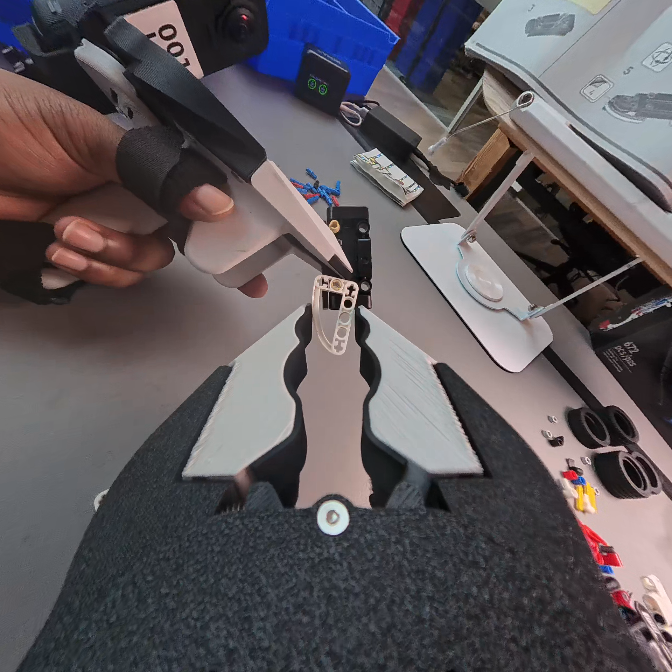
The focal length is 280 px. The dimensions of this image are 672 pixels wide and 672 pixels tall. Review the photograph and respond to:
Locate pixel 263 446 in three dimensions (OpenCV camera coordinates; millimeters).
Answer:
(-18, 27, 68)

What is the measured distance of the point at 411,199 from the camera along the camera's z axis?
417 millimetres

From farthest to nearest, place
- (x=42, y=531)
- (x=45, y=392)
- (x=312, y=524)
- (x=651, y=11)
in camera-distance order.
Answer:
(x=651, y=11) > (x=45, y=392) > (x=42, y=531) > (x=312, y=524)

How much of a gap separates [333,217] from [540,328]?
14.84 inches

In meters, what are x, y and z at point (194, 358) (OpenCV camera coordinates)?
(-0.092, 0.015, 0.183)

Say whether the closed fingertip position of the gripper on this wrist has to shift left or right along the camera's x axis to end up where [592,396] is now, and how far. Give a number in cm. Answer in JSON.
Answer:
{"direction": "right", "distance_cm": 33.2}

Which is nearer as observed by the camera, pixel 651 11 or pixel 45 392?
pixel 45 392

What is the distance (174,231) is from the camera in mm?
155

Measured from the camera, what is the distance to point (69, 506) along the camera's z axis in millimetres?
127

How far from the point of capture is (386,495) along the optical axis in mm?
186

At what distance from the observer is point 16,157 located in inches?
4.19

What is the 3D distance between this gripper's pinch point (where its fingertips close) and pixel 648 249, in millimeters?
270

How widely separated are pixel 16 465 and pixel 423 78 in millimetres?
5225

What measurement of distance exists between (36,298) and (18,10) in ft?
0.88

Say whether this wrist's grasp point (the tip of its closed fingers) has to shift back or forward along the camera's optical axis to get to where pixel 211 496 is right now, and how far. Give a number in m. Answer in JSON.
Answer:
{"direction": "back", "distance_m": 0.094}

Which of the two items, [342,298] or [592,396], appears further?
[592,396]

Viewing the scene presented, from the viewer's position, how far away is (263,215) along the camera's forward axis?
0.442 feet

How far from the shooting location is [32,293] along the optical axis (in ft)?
0.46

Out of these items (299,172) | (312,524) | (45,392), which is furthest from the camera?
(299,172)

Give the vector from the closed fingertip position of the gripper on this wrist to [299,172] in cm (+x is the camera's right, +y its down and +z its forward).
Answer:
(-4.5, -18.6, 19.2)

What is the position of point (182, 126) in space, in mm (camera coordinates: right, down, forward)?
(-65, -89, 119)

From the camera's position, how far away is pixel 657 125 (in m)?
0.21

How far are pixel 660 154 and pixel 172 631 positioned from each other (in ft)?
1.16

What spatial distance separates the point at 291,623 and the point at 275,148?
416 millimetres

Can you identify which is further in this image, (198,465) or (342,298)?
(342,298)

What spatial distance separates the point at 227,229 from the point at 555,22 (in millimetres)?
335

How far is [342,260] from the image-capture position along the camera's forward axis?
145 mm
